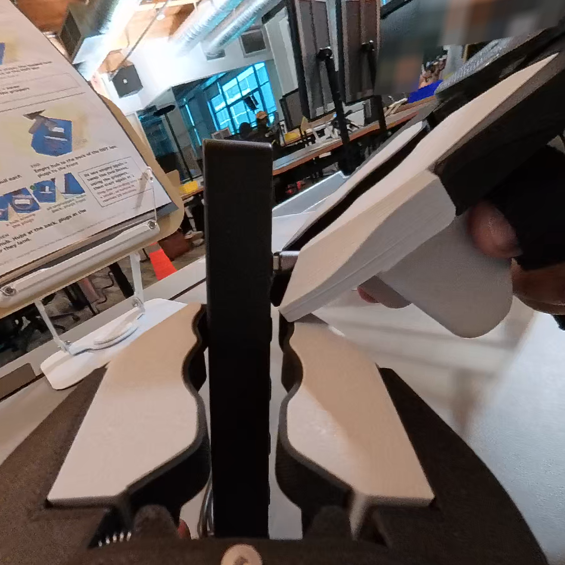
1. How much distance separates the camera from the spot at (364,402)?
Approx. 8.3 cm.
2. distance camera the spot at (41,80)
Approx. 48.2 cm.
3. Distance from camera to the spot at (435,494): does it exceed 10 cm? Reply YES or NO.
NO.
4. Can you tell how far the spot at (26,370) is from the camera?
Approx. 51.6 cm.
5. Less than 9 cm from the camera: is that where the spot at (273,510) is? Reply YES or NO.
NO.
